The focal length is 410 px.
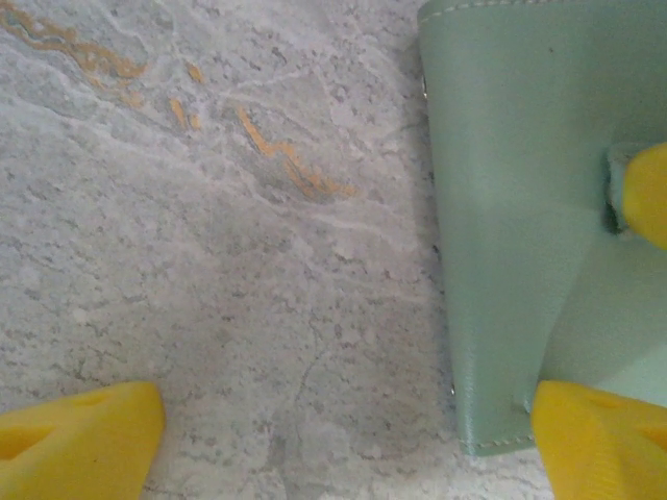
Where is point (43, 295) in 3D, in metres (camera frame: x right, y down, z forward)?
(-0.065, 0.010, 0.089)

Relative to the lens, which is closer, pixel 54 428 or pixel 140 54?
pixel 54 428

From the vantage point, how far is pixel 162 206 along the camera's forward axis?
92mm

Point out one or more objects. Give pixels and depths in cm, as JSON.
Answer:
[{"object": "counter", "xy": [210, 261], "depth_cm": 9.4}]

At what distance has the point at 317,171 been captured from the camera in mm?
97

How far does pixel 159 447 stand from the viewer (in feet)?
0.31

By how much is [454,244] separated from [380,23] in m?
0.06

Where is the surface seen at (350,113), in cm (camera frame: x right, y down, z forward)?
(0.3, -3.3, 9.7)

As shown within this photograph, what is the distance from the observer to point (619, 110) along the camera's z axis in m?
0.09

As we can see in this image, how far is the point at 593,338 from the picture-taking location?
0.315 feet

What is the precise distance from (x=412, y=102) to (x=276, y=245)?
1.87 inches

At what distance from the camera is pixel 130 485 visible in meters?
0.08

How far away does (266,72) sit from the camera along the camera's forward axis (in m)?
0.09

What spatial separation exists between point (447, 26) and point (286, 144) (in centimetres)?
4.2

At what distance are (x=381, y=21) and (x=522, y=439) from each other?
106mm

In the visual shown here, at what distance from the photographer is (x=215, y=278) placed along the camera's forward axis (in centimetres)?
9.5
